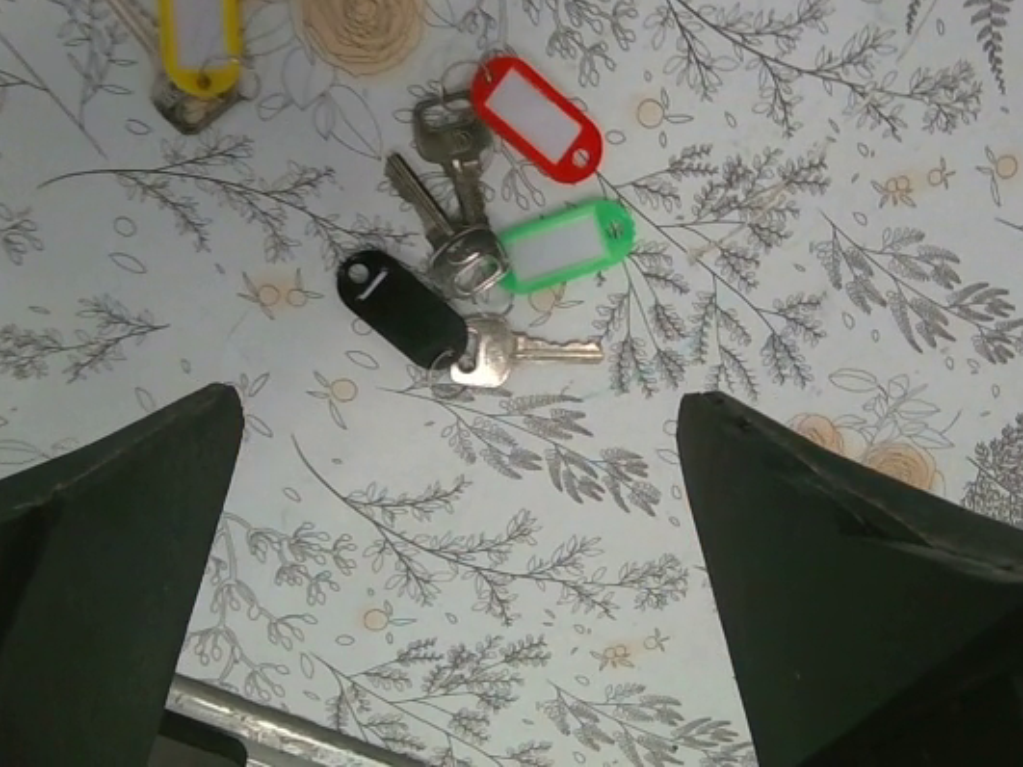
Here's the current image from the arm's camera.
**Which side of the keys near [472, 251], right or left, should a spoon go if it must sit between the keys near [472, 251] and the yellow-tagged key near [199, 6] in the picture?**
left

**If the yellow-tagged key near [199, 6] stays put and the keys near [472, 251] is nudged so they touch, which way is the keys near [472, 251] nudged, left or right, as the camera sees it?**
left

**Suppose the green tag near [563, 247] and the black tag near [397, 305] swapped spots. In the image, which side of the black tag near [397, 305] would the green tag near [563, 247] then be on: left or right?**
left

